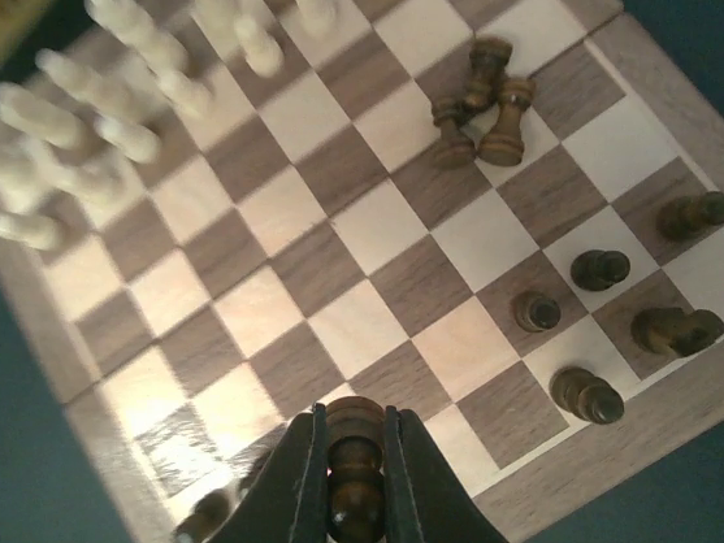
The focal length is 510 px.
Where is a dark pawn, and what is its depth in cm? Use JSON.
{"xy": [580, 392], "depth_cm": 16.1}
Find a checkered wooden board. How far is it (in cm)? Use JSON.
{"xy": [294, 263], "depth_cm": 21.1}
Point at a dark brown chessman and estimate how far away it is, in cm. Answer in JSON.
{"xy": [672, 331], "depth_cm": 15.6}
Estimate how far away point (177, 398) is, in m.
0.216
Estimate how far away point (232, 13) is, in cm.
22.3
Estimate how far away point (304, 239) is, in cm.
21.2
